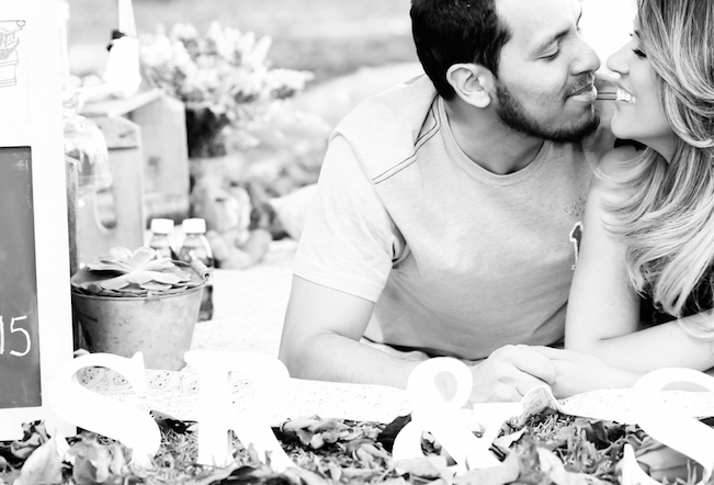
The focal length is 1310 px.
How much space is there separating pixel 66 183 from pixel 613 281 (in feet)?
3.70

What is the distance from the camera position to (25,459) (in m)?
2.41

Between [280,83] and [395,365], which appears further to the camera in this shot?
[280,83]

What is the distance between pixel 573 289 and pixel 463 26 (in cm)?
59

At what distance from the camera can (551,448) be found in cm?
241

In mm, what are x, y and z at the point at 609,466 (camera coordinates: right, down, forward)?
(443, 393, 2329)

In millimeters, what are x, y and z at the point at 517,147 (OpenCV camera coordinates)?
(343, -203, 2810)

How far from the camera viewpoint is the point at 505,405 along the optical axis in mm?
2383

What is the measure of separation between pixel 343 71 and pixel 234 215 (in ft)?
14.2

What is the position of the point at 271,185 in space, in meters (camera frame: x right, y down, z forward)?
(-0.32, -0.21, 4.83)

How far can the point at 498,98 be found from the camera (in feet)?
8.87

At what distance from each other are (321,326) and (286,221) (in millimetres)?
1849

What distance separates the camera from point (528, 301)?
115 inches

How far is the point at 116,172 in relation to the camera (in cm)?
354

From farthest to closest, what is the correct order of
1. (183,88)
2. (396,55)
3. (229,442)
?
(396,55) > (183,88) > (229,442)

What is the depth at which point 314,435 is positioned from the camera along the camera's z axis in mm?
2518

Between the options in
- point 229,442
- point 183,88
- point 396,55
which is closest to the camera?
point 229,442

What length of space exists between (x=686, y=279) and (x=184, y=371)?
3.51 ft

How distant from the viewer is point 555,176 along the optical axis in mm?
2870

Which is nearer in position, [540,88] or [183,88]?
[540,88]

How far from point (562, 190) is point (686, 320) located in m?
0.40

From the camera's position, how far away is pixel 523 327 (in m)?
2.98

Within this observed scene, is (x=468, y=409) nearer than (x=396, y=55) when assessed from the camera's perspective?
Yes
